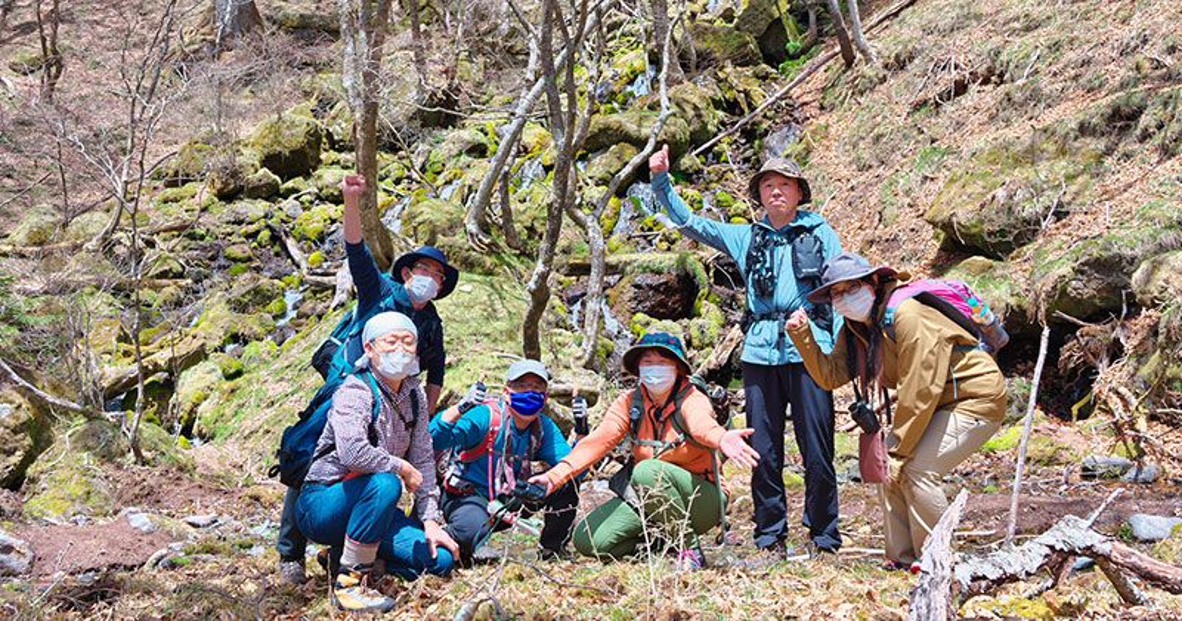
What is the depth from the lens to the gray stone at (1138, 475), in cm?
593.0
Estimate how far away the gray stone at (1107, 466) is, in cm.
618.8
